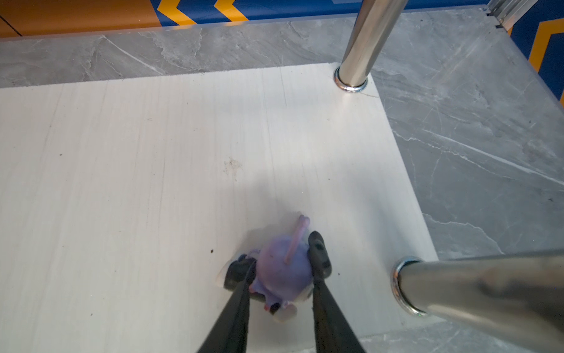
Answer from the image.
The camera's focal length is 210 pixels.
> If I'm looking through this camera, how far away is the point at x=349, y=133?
Estimated at 0.167 metres.
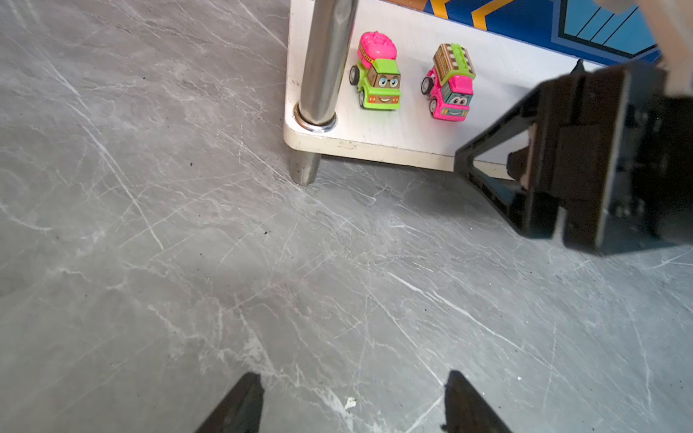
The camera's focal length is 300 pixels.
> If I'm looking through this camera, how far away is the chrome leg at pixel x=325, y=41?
Estimated at 0.162 metres.
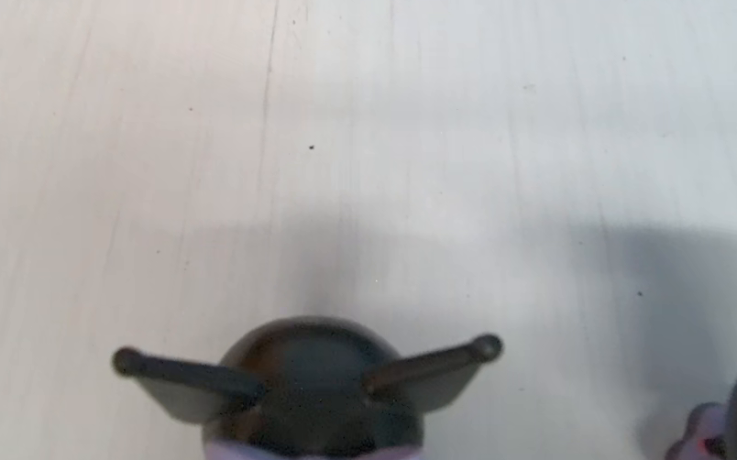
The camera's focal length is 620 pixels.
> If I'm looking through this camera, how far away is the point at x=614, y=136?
Estimated at 0.175 metres.
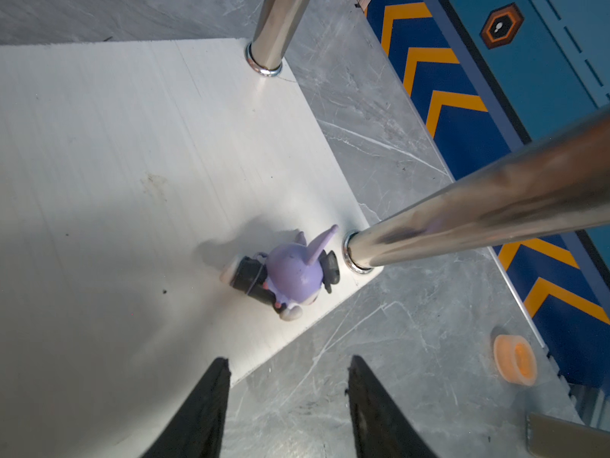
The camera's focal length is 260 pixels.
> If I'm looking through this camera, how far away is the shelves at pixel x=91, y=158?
Estimated at 0.127 metres.
